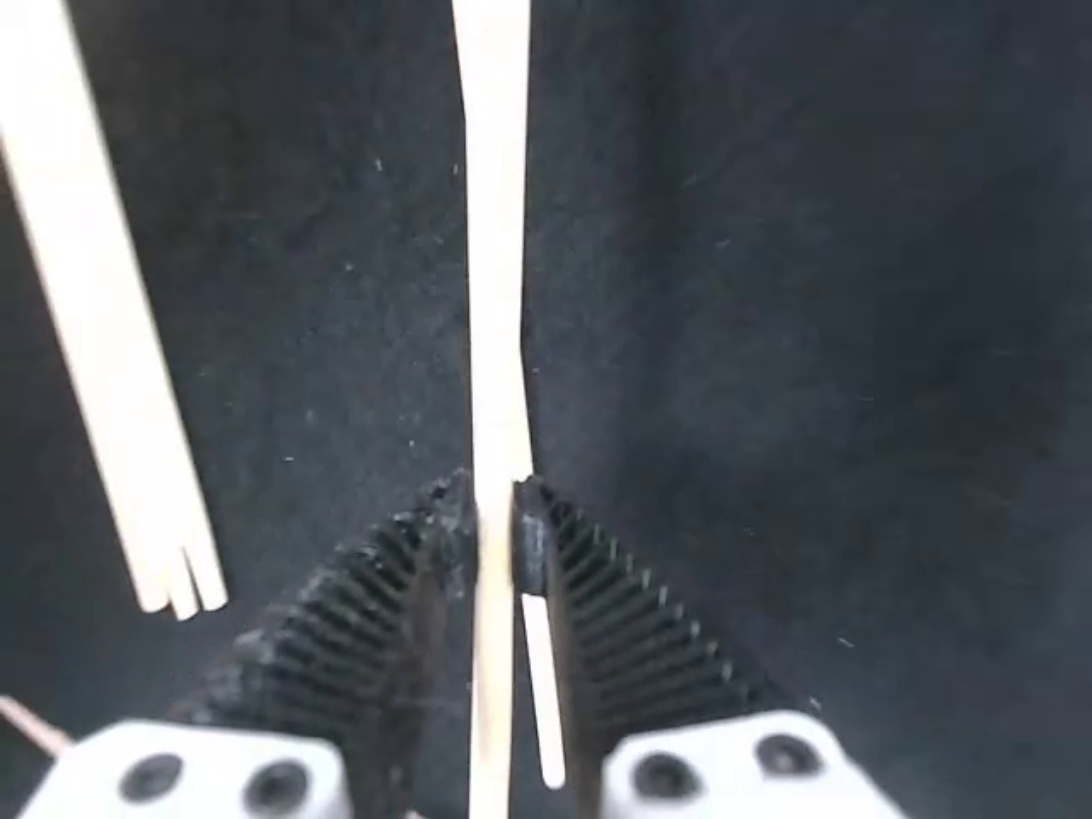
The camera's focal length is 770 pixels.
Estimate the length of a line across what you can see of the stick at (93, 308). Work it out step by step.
True size ≈ 2.0 cm
Opposite edges: (53, 320), (143, 295)
Apparent size = √((143 - 53)² + (320 - 295)²) = 93 px
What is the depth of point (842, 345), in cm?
16.8
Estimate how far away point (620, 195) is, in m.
0.157
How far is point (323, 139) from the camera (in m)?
0.151
